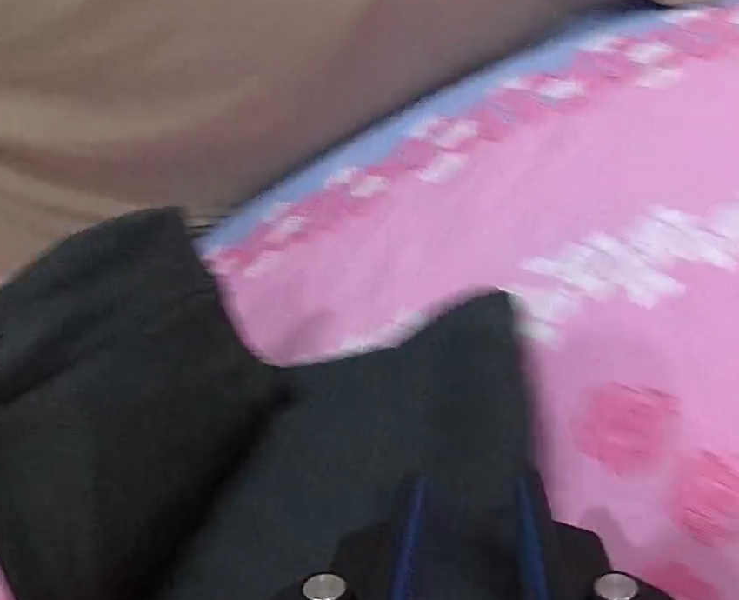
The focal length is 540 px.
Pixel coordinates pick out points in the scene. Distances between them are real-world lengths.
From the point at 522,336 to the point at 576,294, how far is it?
0.034 meters

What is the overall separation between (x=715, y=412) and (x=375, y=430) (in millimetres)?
137

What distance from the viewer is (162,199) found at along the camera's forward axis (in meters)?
0.681

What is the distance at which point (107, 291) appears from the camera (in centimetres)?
21.3

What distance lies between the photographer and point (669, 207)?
0.242m

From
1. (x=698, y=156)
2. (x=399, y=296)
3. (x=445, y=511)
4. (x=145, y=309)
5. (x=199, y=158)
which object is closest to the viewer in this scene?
(x=445, y=511)

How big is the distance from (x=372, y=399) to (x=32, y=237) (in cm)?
74.7

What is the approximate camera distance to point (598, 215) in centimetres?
26.9

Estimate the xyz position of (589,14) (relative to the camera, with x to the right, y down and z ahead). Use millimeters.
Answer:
(232, -335, 505)

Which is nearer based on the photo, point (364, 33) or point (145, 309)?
point (145, 309)

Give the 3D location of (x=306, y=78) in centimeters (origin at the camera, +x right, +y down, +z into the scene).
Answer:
(-7.6, -24.2, 54.5)

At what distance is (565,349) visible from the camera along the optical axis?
0.213 m

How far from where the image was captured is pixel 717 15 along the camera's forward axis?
37.9 cm

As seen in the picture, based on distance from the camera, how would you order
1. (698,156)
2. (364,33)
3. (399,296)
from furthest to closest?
1. (364,33)
2. (399,296)
3. (698,156)

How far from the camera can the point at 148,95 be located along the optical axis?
0.537 metres

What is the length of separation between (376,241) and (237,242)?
0.873 ft

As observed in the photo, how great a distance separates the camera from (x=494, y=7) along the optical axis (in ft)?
1.639

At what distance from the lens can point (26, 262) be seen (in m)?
0.768

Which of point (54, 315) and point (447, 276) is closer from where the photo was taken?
point (54, 315)

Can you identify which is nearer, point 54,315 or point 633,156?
point 54,315

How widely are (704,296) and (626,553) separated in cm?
11.6

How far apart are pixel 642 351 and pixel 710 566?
0.093 m

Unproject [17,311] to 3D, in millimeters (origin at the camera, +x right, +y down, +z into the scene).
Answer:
(-151, 1, 188)
